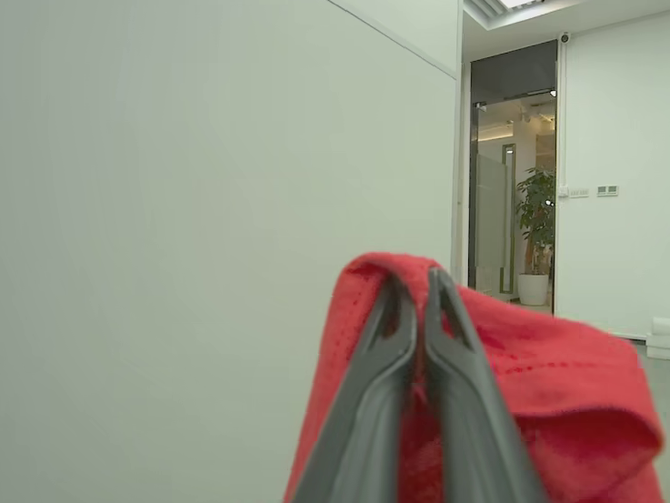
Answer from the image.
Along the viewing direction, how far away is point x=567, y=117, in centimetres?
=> 332.3 centimetres
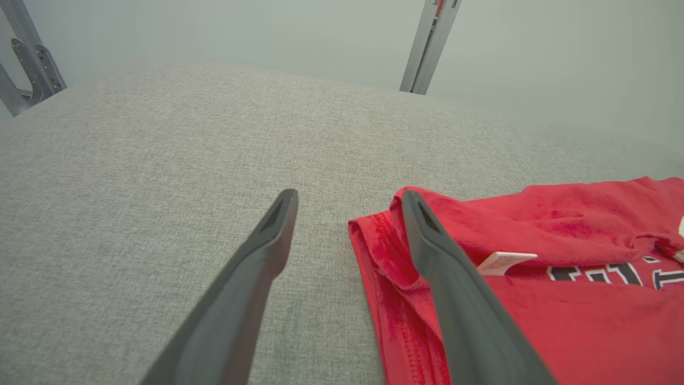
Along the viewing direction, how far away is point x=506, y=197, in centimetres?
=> 21.9 centimetres
